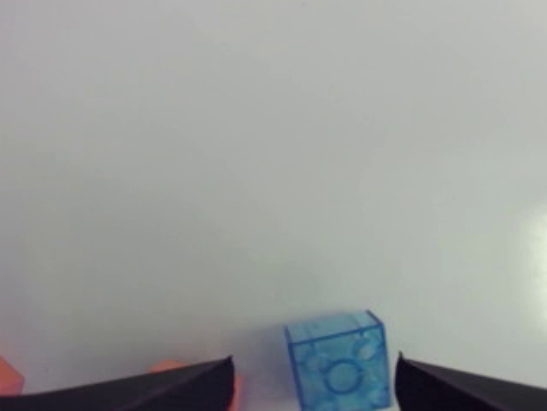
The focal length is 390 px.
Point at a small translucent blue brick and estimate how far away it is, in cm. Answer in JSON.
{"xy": [334, 343], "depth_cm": 12.3}
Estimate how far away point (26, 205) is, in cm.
14.4
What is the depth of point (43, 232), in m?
0.144
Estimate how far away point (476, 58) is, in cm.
15.4
